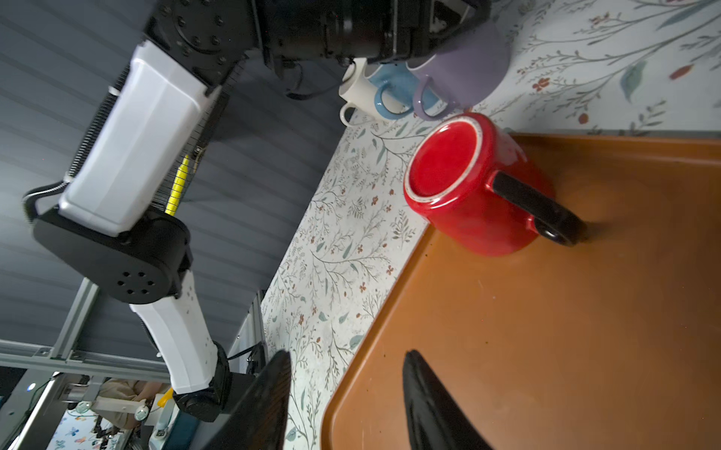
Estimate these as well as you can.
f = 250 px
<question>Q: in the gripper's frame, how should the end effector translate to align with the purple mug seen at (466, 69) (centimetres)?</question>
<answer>right 13.4, then up 10.1</answer>
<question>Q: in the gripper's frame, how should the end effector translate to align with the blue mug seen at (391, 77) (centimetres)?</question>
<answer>right 6.4, then up 9.5</answer>
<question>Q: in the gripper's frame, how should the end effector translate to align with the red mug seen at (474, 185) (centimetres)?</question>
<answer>right 8.5, then up 3.2</answer>
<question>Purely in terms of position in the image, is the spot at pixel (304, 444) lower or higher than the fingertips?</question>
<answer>lower</answer>
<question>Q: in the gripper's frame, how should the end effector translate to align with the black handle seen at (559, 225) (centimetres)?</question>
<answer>right 13.0, then up 1.6</answer>
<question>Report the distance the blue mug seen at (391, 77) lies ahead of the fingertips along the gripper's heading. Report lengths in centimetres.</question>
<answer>32.3</answer>
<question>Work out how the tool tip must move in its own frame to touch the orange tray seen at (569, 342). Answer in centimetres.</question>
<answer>right 14.3, then down 5.0, then forward 4.7</answer>
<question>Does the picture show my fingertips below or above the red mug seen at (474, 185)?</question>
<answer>below</answer>
